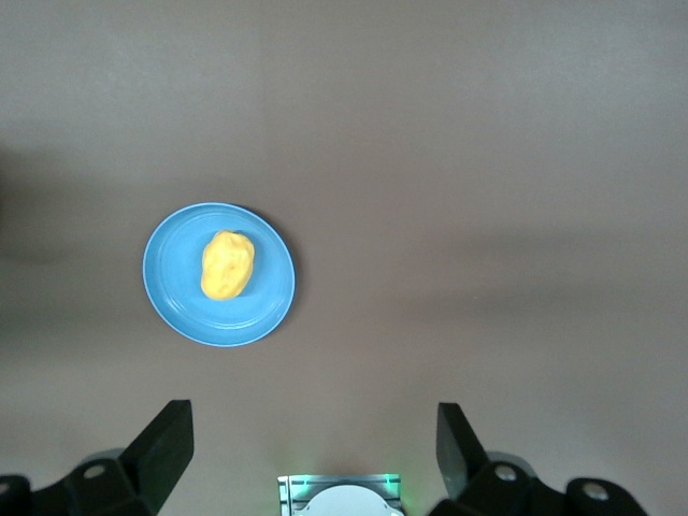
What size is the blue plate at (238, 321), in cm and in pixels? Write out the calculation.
Real size ≈ 19.8 cm
Edge pixels: (143, 275), (294, 275)
Size in pixels = 294 − 143 = 151 px
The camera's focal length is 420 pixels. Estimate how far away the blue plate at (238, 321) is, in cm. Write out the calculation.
Depth = focal length × real size ÷ size in pixels = 420 × 19.8 ÷ 151 = 55.1 cm
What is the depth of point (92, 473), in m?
0.103
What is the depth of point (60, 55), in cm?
49.0
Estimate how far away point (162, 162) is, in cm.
52.4
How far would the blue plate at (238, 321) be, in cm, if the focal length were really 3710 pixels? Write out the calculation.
Depth = focal length × real size ÷ size in pixels = 3710 × 19.8 ÷ 151 = 486.5 cm
